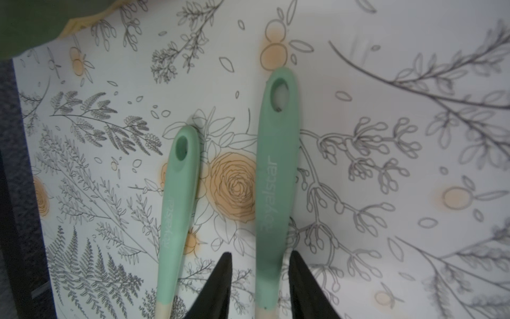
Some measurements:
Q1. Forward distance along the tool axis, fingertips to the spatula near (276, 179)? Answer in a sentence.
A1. For the fingertips to be even with the spatula near (276, 179), the arm must advance 0.3 inches.

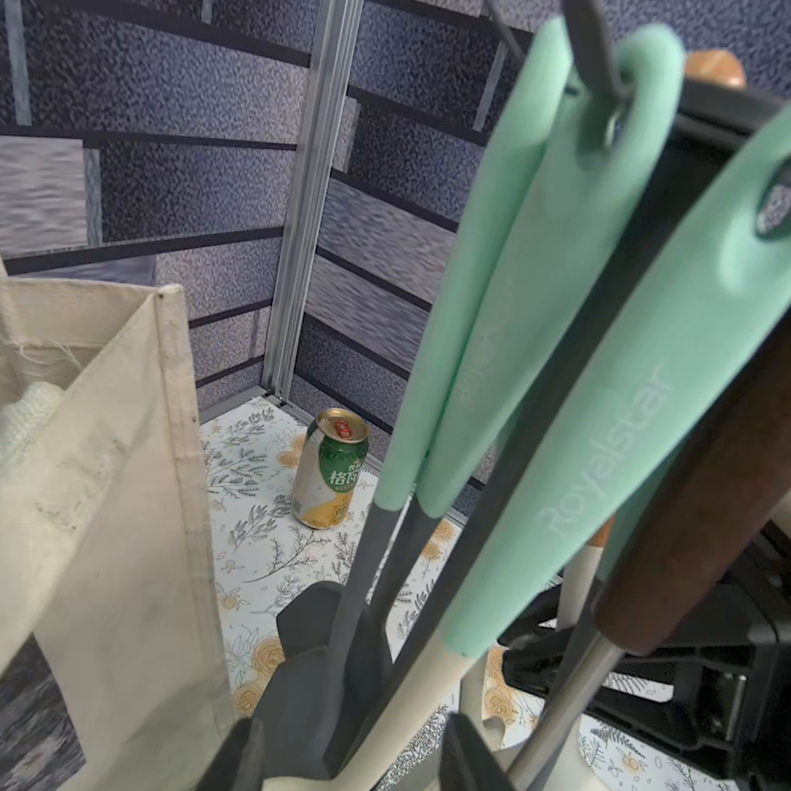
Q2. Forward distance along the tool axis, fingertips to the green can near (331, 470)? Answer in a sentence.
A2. For the fingertips to be even with the green can near (331, 470), the arm must advance 15.2 inches.

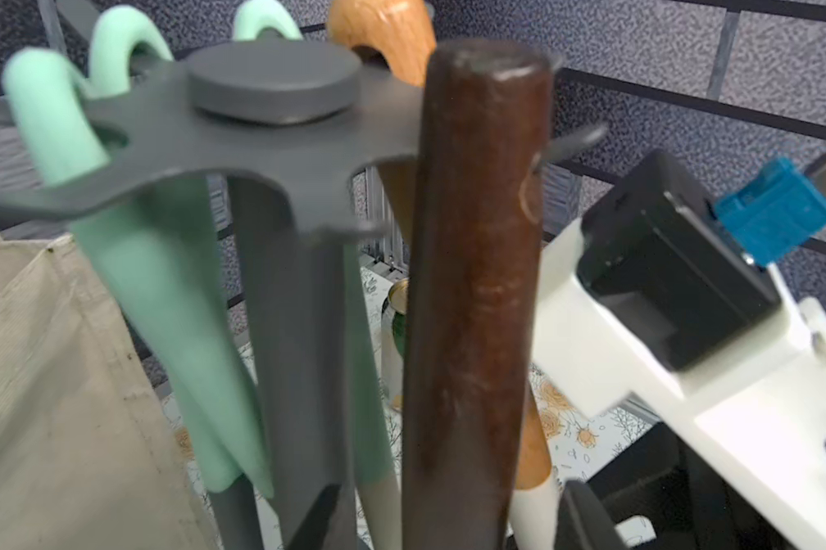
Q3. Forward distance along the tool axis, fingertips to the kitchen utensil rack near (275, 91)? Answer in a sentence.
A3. For the fingertips to be even with the kitchen utensil rack near (275, 91), the arm must advance 0.5 inches.

